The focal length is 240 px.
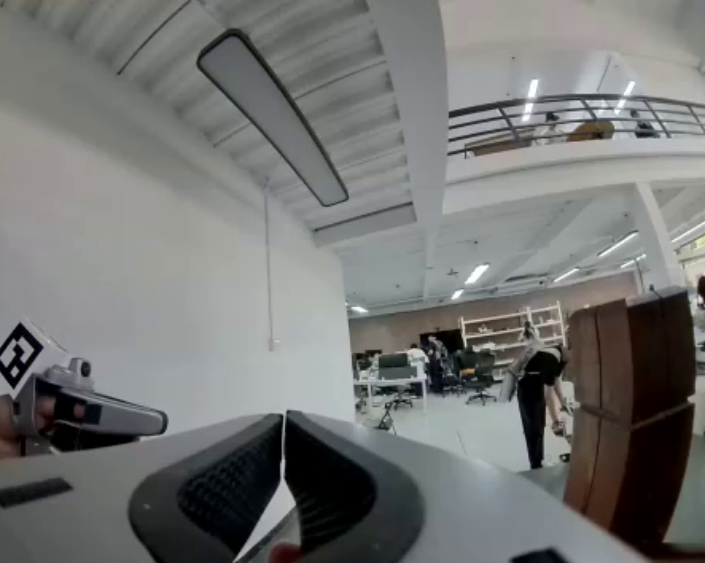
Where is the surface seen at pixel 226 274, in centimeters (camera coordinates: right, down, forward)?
(-69.7, -4.8, 122.2)

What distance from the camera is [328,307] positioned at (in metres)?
2.77

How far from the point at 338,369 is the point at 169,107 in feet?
9.27

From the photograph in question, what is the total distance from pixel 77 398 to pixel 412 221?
2625 mm

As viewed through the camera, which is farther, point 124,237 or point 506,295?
point 506,295

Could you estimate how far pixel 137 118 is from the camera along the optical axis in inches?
28.71

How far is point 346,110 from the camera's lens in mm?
1315

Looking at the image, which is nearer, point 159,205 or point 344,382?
point 159,205

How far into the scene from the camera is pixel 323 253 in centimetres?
295.5

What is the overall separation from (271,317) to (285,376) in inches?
17.74

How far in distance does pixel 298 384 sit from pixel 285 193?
5.296 ft

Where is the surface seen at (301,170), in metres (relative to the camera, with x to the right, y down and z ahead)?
(-0.262, -0.622, 1.267)

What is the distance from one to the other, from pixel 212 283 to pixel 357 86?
1.34 m

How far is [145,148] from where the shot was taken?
30.58 inches

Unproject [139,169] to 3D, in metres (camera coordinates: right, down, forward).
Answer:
(-0.893, -0.524, 0.740)

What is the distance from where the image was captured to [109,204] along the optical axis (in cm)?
59.4

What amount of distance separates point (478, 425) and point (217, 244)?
4.64m

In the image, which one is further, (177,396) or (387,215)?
(387,215)

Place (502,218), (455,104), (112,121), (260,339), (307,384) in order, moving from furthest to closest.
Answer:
1. (502,218)
2. (455,104)
3. (307,384)
4. (260,339)
5. (112,121)

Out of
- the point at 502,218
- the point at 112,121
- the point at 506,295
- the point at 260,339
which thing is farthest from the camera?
the point at 506,295

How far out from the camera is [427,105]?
1.16 m

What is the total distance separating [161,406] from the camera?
0.67 meters

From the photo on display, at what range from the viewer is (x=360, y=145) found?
5.345ft
